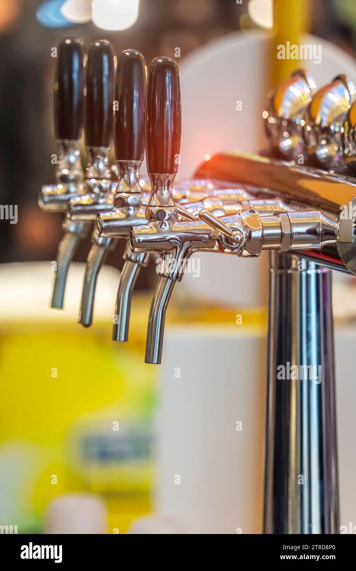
How wide is the black tap handle at pixel <163, 117>, so I know how far to open the claw?
Answer: 2.5 cm
How wide is the curved chrome spout at pixel <92, 278>, so I know how far to open the claw?
Answer: 1.1 cm
Do you think the black tap handle at pixel <163, 117> or the curved chrome spout at pixel <92, 278> is closer to the camera?
Answer: the black tap handle
Please report the distance between the lens and the chrome beer tap at pixel <96, 163>.
Answer: 84.3 cm
size check: the chrome beer tap at pixel <96, 163> or the curved chrome spout at pixel <92, 278>, which wins?
Answer: the chrome beer tap
Report the longest visible dimension of the black tap handle at pixel <163, 117>.
Answer: 8.4 cm
